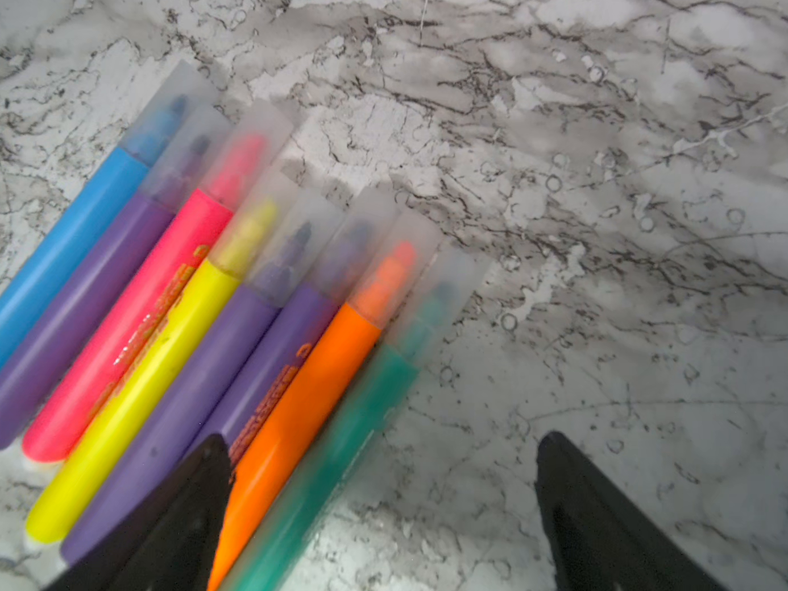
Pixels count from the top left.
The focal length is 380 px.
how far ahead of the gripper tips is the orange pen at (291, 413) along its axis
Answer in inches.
About 0.8 in.
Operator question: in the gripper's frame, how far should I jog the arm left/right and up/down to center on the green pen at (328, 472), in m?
Left by 0.019 m, down by 0.024 m.
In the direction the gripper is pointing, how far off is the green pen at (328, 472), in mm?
About 13 mm.
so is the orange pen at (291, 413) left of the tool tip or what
Yes.
